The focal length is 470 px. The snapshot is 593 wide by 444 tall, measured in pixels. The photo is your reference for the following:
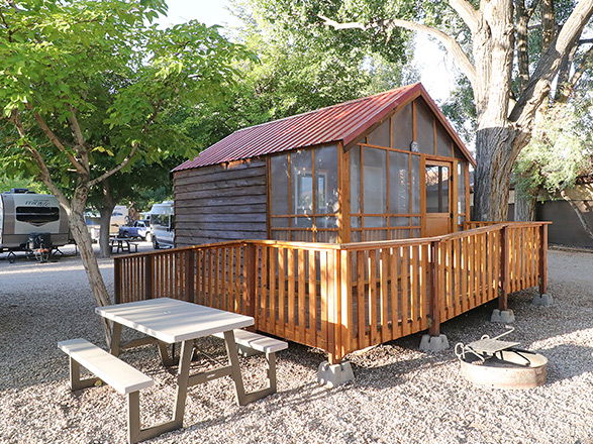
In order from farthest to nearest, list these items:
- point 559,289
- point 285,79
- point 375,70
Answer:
point 375,70 → point 285,79 → point 559,289

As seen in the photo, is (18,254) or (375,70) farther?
(375,70)

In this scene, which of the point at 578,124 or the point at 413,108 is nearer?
the point at 413,108

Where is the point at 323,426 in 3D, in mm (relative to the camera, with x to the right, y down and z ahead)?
(193, 1401, 3182)

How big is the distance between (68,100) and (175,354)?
2.66 meters

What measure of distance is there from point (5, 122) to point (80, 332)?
265cm

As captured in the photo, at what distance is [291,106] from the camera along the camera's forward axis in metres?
18.4

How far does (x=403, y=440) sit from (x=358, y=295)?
134 centimetres

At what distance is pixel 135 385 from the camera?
295cm

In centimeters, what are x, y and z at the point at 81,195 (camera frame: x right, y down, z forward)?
(-234, -29, 536)

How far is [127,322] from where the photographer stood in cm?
371

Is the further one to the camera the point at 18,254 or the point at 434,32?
the point at 18,254

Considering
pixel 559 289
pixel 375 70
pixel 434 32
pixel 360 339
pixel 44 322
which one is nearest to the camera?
pixel 360 339

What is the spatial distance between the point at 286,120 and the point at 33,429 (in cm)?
824

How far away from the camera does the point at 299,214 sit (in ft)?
26.7

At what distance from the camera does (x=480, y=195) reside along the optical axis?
30.8 feet

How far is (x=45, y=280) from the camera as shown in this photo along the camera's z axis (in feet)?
38.7

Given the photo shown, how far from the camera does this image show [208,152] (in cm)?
1116

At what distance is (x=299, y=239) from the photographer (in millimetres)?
8172

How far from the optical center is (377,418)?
10.8 ft

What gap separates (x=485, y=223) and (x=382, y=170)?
237 centimetres

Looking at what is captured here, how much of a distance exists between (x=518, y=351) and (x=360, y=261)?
174 centimetres

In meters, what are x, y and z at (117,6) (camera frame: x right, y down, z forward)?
(-1.64, -2.00, 4.50)
